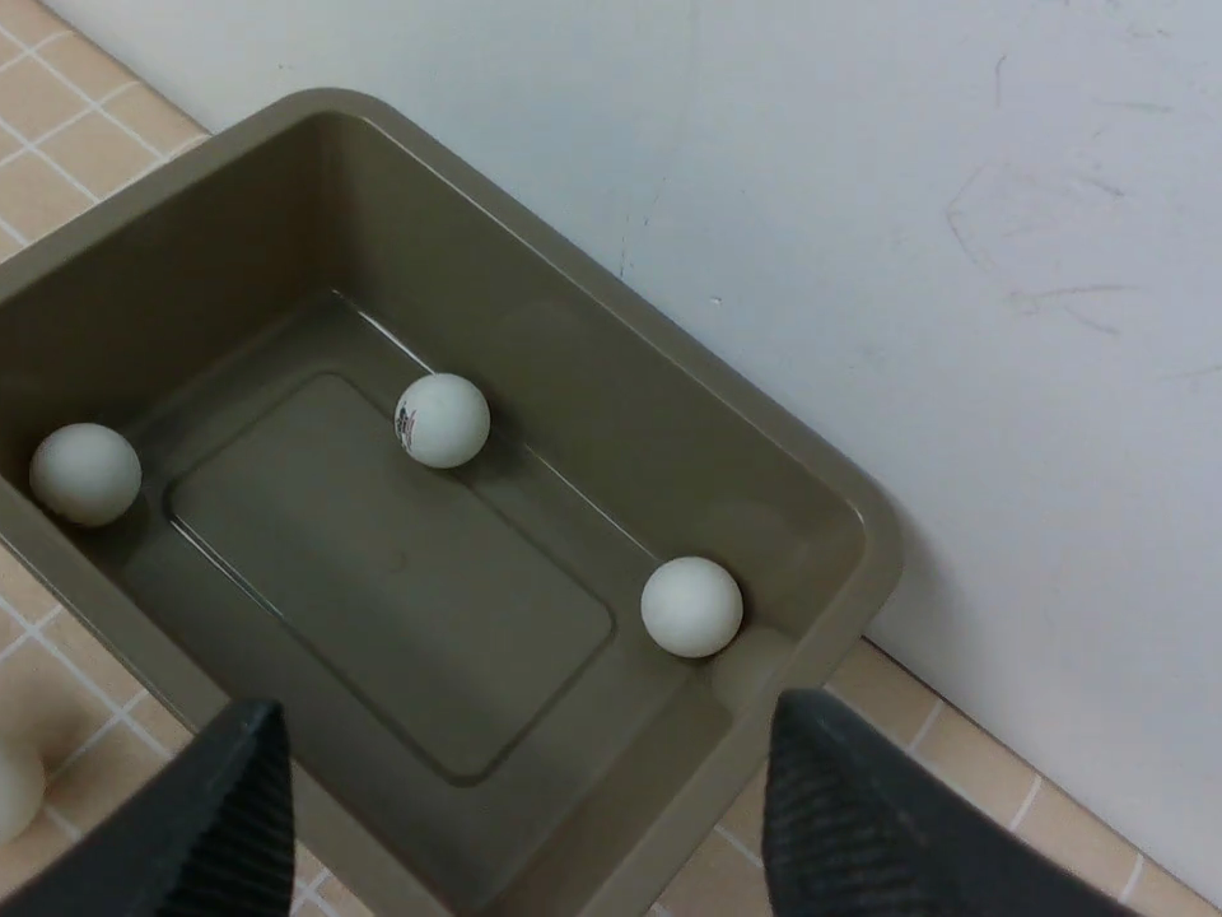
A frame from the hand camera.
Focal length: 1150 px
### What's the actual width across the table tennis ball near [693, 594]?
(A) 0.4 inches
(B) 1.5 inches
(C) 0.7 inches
B

